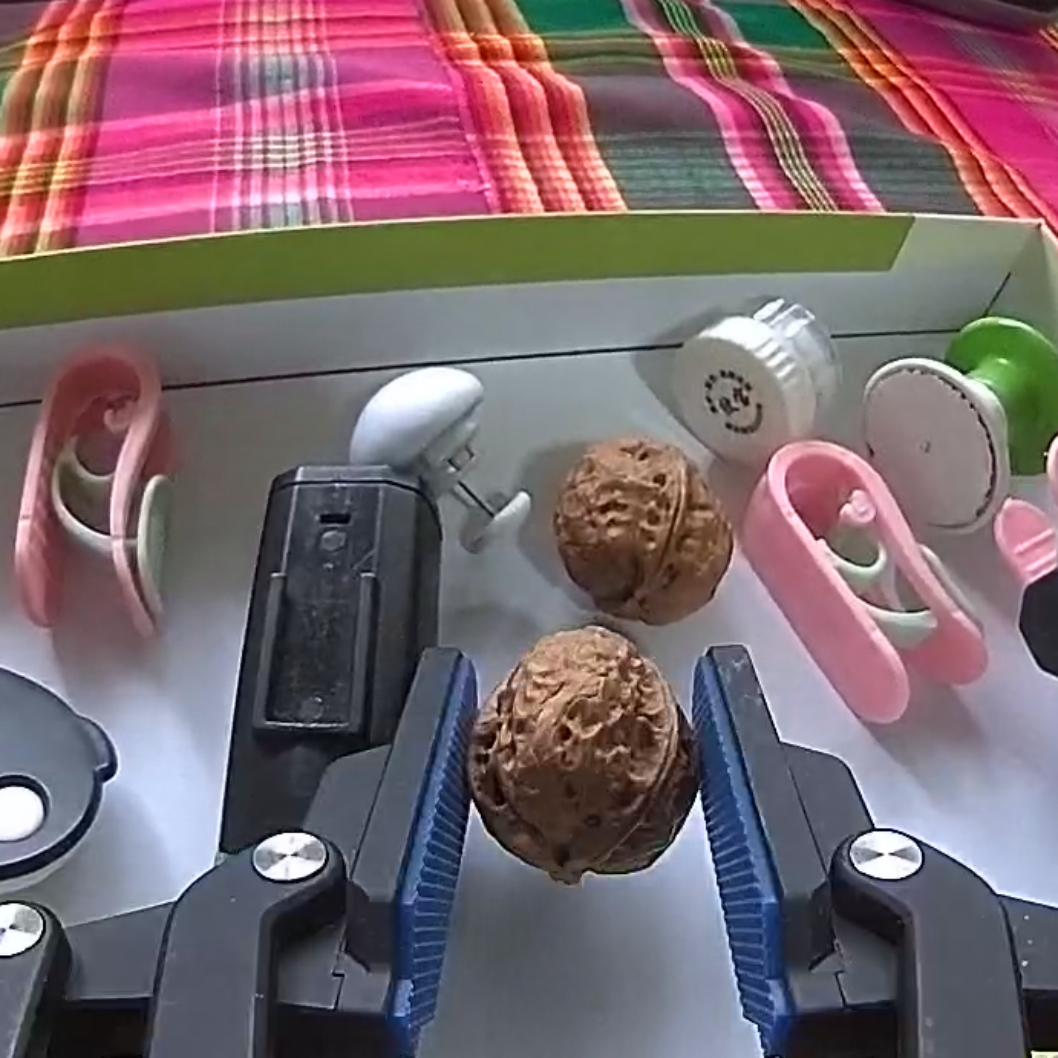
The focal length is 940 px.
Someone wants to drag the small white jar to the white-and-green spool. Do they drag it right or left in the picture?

right

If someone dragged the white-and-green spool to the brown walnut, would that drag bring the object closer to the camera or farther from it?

closer

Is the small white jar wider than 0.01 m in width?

Yes

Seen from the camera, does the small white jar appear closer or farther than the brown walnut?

farther

